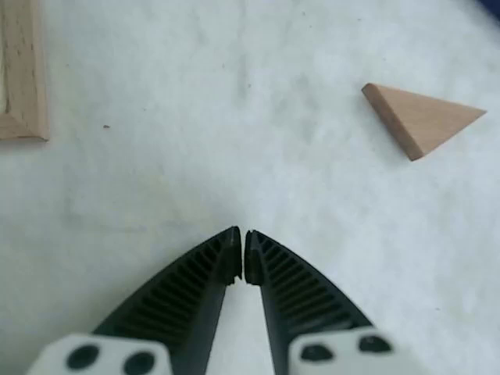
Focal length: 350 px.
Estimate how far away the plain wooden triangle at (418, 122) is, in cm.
15.1
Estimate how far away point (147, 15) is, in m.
0.151
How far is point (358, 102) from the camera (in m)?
0.155
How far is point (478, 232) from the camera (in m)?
0.155
